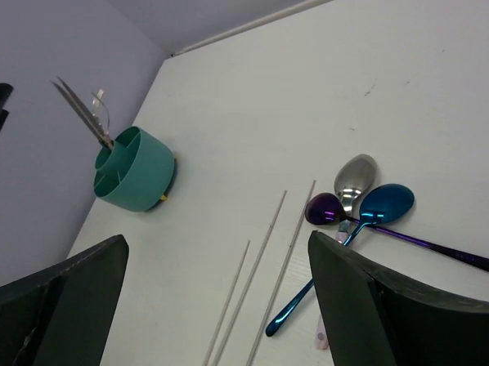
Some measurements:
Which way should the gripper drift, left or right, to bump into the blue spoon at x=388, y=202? right
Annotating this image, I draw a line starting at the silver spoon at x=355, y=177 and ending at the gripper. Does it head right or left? left
